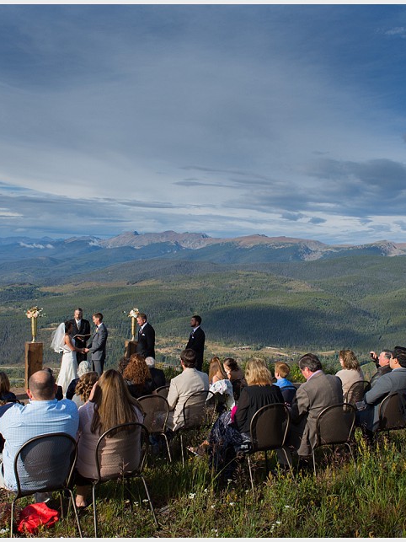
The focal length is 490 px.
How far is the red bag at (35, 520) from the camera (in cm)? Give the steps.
Edge pixels: (18, 519), (59, 519)
Physical span ≈ 34.0 cm
Apparent span = 59 - 18 = 41 px
Depth = focal length * physical span / apparent span = 490 * 34.0 / 41 = 406.3 cm
